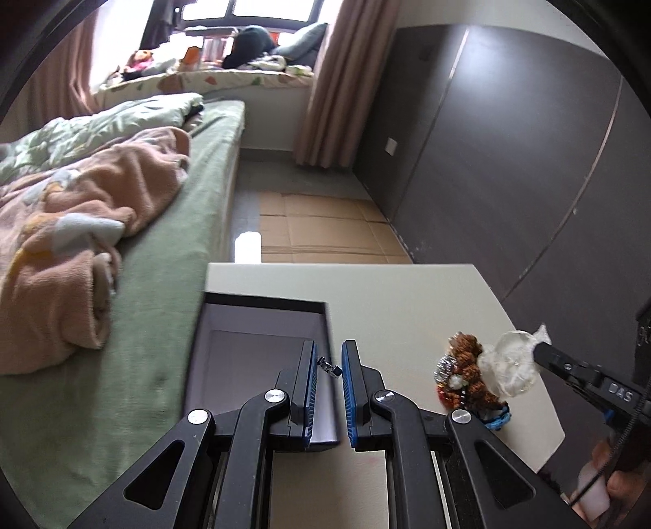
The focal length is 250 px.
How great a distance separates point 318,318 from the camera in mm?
209

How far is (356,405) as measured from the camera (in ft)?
0.242

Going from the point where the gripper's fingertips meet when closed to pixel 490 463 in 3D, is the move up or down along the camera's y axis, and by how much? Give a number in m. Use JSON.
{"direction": "down", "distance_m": 0.017}

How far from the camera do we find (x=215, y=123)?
2.343 ft

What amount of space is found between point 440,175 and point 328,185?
74.7 centimetres

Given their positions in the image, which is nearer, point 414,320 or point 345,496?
point 345,496

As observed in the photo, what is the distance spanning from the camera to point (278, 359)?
0.219m

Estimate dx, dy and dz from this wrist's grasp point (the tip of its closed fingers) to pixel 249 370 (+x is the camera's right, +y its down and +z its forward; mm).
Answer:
(-69, 43, 74)

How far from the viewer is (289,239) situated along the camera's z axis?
104.5 cm

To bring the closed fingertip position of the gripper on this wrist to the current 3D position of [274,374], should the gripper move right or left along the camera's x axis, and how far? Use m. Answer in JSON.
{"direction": "left", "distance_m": 0.046}

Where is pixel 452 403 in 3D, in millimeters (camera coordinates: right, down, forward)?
(131, 126, 217)

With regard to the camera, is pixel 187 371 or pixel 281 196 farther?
pixel 281 196

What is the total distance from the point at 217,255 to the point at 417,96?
4.004 feet

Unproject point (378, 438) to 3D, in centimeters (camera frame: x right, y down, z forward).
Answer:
(1.6, 4.8, 6.5)

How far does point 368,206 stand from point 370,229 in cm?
24.3

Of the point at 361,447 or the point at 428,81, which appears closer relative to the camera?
the point at 361,447

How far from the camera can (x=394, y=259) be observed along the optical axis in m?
1.107

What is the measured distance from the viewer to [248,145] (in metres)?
1.439

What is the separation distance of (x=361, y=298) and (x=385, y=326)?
4.5cm

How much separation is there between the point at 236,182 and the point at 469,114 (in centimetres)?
123.2

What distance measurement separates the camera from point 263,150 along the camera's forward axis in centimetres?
148.7

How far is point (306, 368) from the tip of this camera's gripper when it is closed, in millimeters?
37

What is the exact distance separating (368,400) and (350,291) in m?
0.228

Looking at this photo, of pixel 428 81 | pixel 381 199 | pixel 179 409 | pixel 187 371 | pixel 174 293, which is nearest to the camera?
pixel 187 371

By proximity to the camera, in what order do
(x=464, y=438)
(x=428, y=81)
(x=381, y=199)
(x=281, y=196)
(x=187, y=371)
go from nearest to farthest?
(x=464, y=438)
(x=187, y=371)
(x=428, y=81)
(x=281, y=196)
(x=381, y=199)

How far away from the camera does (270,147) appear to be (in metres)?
1.498

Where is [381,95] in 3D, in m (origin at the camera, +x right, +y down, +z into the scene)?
(0.344, -1.188, 1.232)
